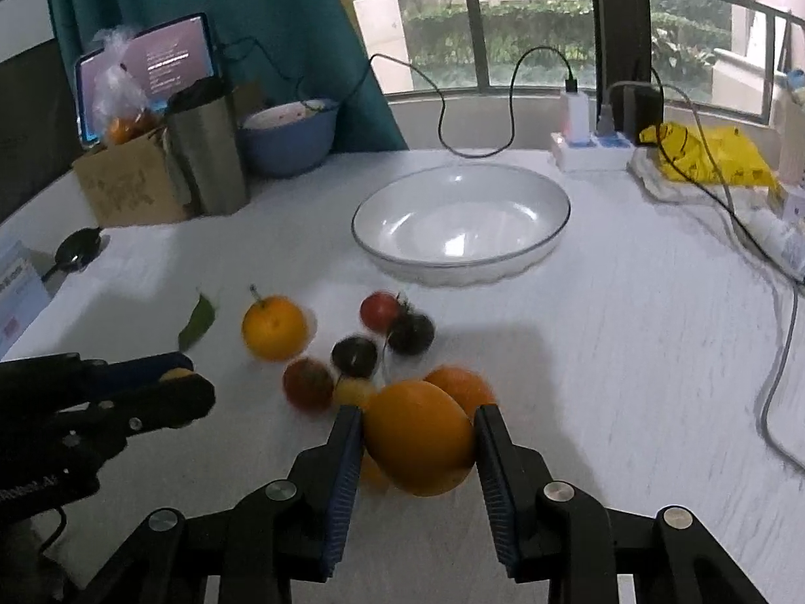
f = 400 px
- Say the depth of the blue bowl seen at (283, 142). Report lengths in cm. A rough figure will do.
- About 46 centimeters from the camera.
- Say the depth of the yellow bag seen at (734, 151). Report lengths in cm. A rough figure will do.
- About 29 centimeters from the camera.
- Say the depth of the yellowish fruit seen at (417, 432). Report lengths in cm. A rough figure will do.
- About 10 centimeters from the camera.
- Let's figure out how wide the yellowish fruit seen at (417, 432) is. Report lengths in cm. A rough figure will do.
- The yellowish fruit seen at (417, 432): about 3 centimeters.
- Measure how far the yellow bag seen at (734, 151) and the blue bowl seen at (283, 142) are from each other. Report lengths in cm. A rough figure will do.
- Roughly 52 centimeters.
